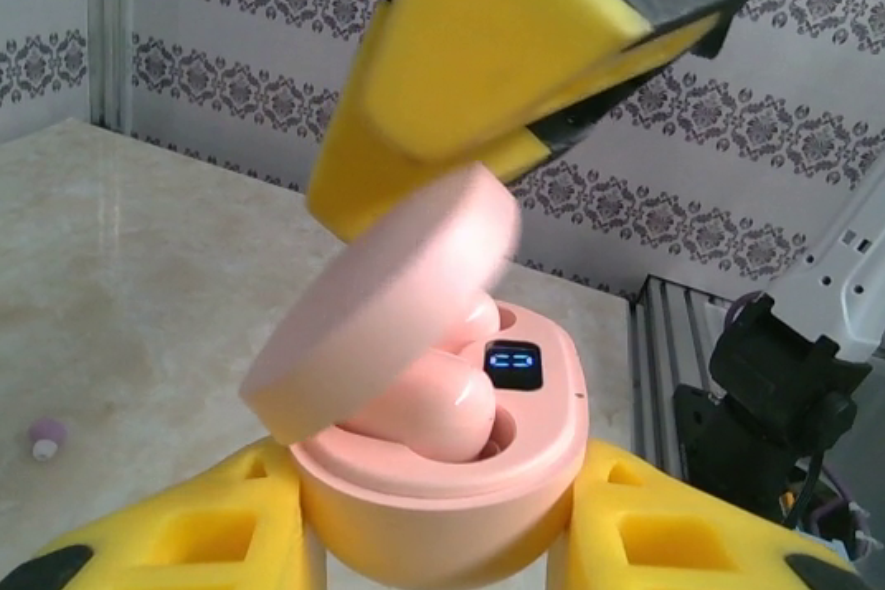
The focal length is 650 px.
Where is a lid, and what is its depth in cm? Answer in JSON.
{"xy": [407, 280], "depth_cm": 6.7}
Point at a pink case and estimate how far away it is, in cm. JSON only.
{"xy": [421, 524], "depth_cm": 6.9}
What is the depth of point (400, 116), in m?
0.098
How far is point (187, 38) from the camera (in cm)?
80.5
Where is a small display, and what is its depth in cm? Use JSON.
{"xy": [511, 362], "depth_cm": 9.2}
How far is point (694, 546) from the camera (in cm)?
6.8
